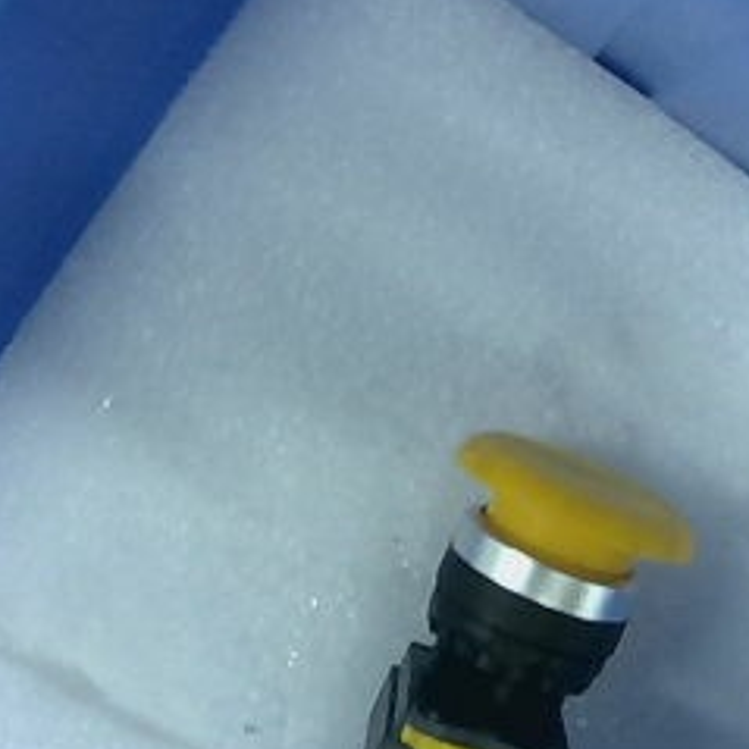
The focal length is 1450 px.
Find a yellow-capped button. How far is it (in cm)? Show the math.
Position in the image: (568, 509)
Edges: (461, 466), (680, 560)
Size in pixels = √((680 - 461)² + (560 - 466)²) = 238 px
Physical size ≈ 3.5 cm
Depth = focal length × physical size / size in pixels = 1450 × 3.5 / 238 = 21.3 cm
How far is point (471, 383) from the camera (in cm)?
23.8
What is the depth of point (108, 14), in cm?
21.2
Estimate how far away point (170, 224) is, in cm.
23.5
